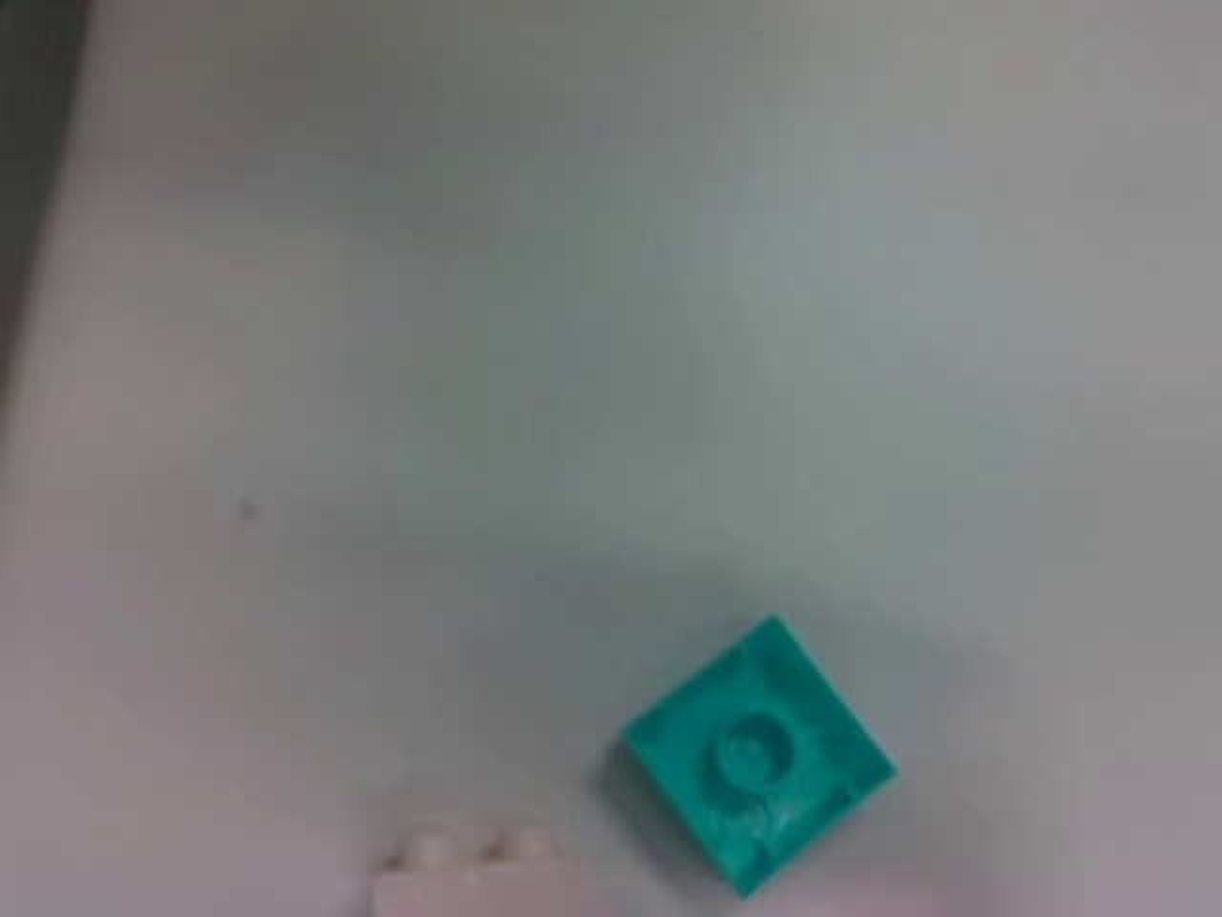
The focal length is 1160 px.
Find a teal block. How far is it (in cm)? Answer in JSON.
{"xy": [753, 749], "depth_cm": 19.0}
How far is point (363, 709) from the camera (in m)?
0.195
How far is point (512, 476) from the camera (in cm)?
20.4
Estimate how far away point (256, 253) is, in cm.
21.1
